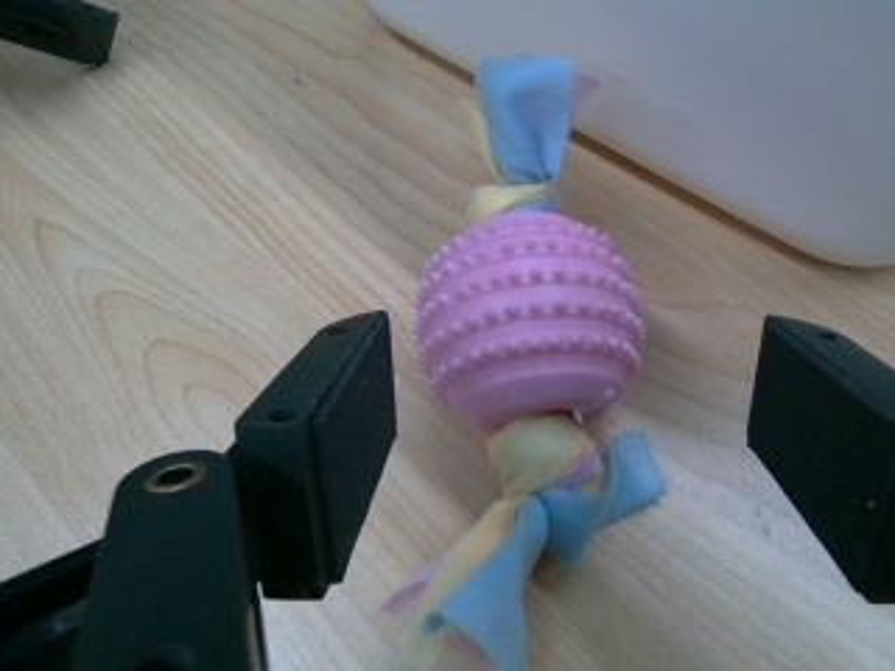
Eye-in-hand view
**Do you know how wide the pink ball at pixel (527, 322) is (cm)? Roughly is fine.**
I'd put it at 5cm.

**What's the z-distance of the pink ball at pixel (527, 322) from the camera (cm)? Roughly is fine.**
Estimated at 13cm.

